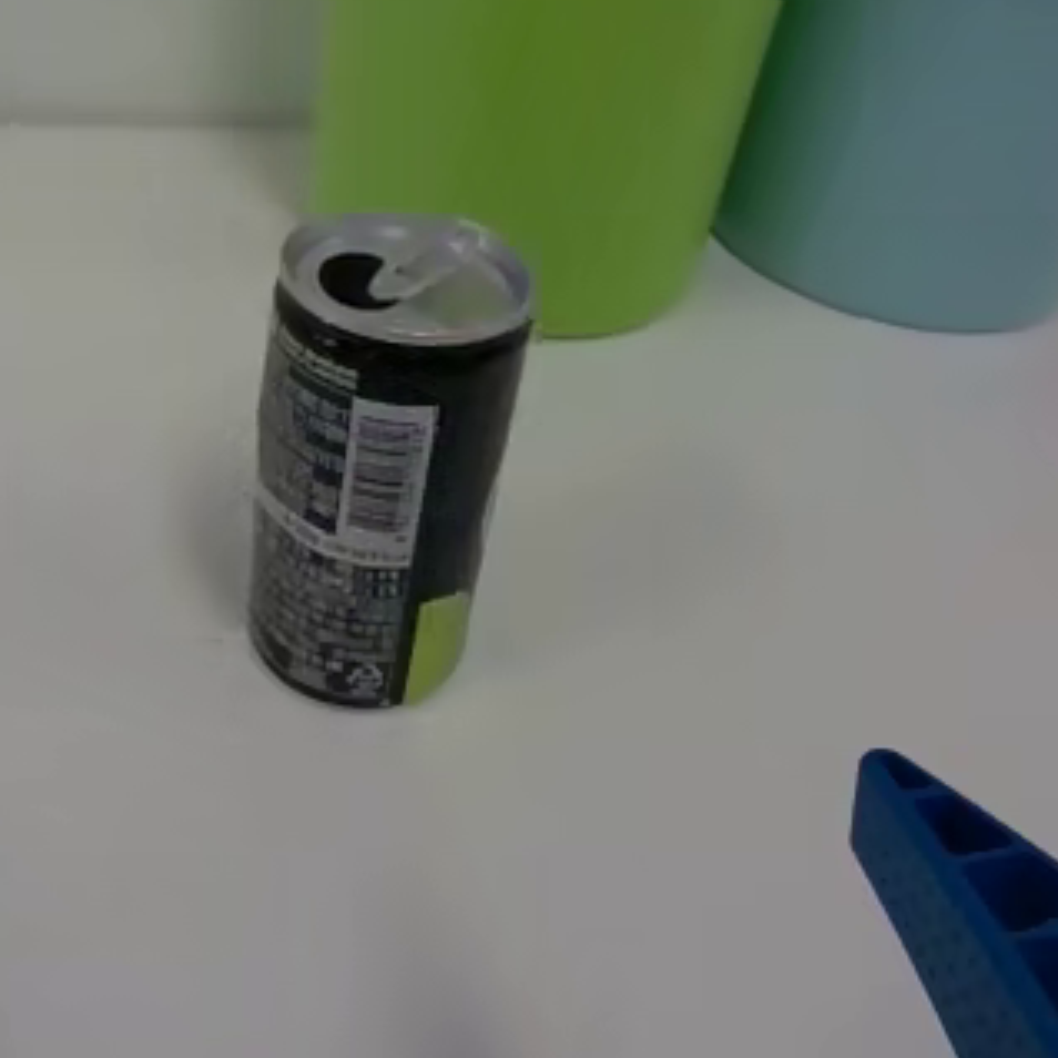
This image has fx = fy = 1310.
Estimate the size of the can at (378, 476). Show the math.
Actual span ≈ 11.0 cm
Opposite edges: (346, 706), (416, 219)
Apparent span = √((416 - 346)² + (706 - 219)²) = 492 px
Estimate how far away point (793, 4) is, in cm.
46.0
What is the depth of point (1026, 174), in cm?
45.1
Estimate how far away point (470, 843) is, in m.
0.271
